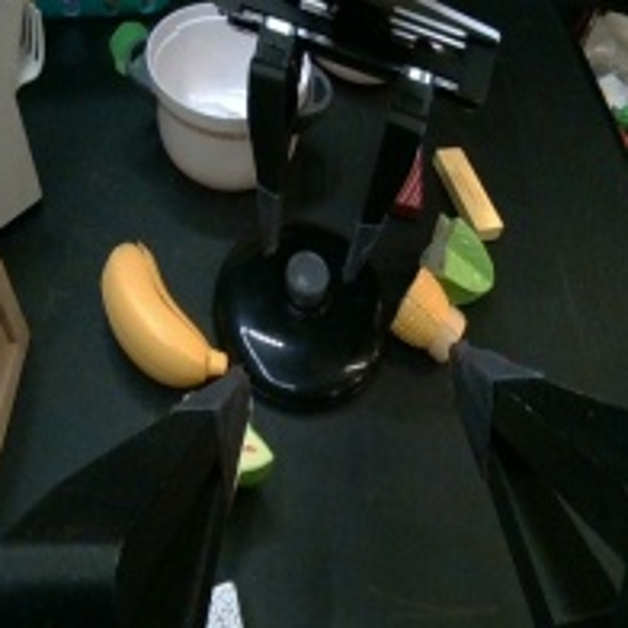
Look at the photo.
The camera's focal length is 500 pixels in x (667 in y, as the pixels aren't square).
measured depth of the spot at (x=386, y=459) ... 278mm
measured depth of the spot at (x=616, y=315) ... 356mm
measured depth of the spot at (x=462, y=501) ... 272mm
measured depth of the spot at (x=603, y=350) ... 338mm
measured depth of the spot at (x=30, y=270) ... 304mm
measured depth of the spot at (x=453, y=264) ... 328mm
